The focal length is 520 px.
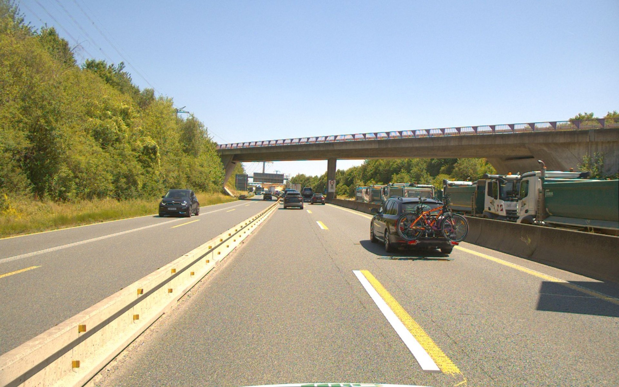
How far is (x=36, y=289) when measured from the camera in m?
8.04

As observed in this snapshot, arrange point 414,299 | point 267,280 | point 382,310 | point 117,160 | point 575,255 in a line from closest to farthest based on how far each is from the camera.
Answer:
1. point 382,310
2. point 414,299
3. point 267,280
4. point 575,255
5. point 117,160

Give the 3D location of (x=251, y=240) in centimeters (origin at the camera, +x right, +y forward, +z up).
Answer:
(-199, 1656, -152)

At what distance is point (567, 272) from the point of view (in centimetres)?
1047

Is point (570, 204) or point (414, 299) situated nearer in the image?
point (414, 299)

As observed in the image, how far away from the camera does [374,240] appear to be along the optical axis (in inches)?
645

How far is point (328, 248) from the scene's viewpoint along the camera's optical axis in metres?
14.6

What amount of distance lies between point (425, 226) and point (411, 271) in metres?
2.40

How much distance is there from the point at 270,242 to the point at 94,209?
16184 mm

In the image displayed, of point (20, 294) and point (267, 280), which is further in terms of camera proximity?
point (267, 280)

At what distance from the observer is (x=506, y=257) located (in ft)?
42.5

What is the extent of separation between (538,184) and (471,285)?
14499mm

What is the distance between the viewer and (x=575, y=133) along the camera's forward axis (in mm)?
53314

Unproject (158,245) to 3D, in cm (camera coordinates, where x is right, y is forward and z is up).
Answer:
(-436, 1448, -147)

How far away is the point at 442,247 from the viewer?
38.7 ft

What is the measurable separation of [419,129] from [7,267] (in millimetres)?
63628

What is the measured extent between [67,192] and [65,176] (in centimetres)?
132

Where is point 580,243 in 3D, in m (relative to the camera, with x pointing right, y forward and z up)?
(5.74, 11.23, -1.09)

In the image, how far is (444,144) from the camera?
6656 cm

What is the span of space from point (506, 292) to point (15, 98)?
1219 inches

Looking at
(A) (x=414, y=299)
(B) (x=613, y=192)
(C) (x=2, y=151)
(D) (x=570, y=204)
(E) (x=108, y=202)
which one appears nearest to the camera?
(A) (x=414, y=299)

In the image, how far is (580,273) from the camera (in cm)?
1040

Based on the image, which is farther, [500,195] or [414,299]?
[500,195]
